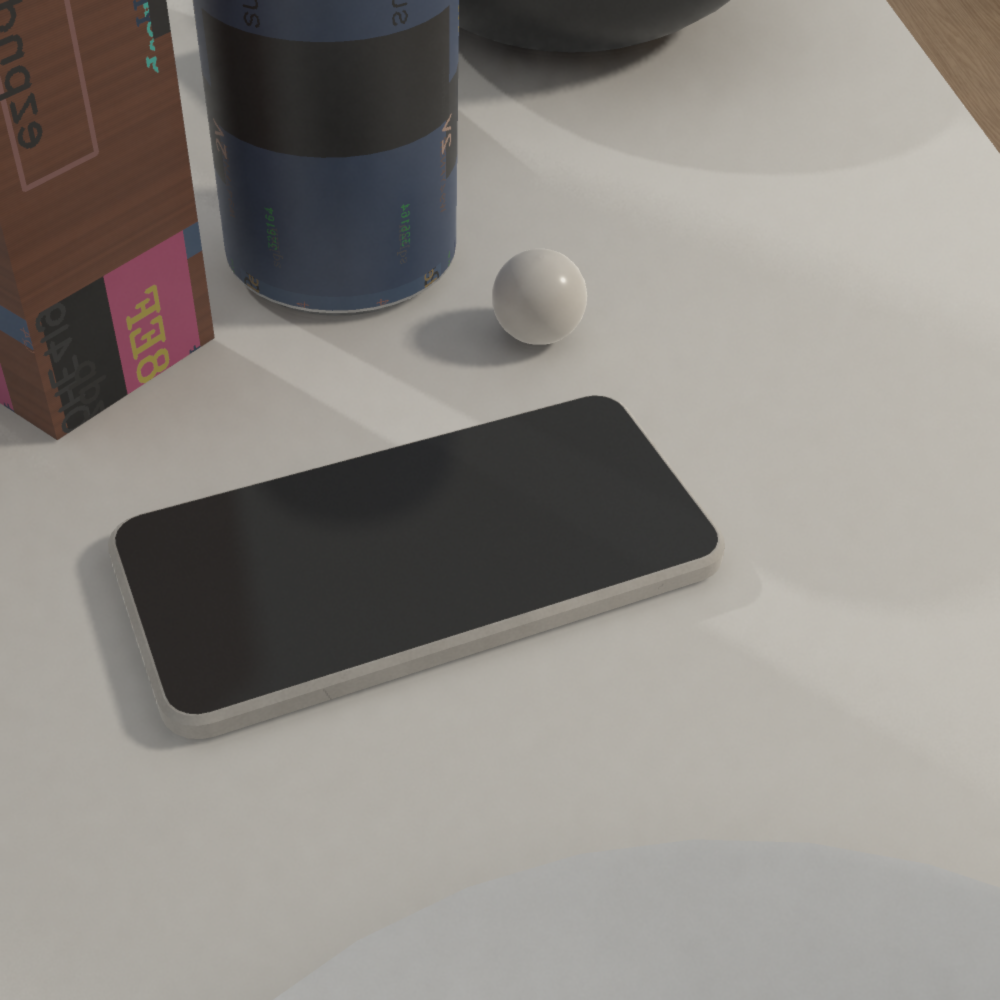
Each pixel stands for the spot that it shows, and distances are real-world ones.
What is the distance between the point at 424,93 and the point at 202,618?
0.16 m

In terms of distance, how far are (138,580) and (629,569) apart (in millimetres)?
120

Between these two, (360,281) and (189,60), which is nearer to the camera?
(360,281)

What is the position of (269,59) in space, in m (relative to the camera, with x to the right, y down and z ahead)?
(-0.061, -0.116, 0.361)

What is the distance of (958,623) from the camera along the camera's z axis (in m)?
0.34

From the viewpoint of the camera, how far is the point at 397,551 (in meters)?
0.34

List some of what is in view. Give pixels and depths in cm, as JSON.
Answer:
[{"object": "phone", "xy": [402, 561], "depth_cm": 33.9}]

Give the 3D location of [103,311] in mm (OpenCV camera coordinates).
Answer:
(-107, -51, 369)

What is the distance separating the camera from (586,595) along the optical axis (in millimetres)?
333

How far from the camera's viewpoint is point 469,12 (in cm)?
50.8

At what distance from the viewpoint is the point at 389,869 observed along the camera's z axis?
0.29m

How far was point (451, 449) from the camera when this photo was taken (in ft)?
1.21

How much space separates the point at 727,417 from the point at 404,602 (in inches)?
4.72

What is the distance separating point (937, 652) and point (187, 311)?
22.6 centimetres

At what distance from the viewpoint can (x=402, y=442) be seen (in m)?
0.38

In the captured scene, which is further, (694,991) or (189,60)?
(189,60)

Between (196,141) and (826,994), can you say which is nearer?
(826,994)

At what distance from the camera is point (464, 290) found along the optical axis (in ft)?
1.42
